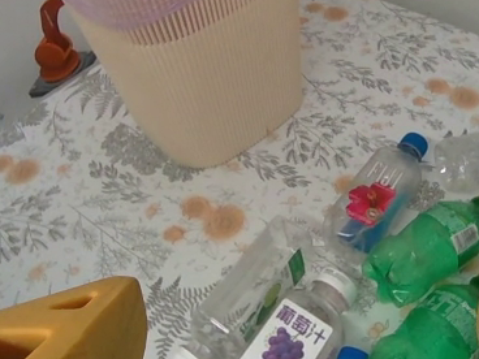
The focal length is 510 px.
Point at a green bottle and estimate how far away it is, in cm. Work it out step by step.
Pixel: (444, 238)
Endpoints: (418, 217), (454, 272)
Size in pixels = √((454 − 418)² + (272 − 217)²) = 66 px
Real size ≈ 5.8 cm
Depth = focal length × real size / size in pixels = 510 × 5.8 / 66 = 44.8 cm
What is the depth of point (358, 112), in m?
0.66
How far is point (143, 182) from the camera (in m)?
0.61
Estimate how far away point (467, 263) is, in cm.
49.1
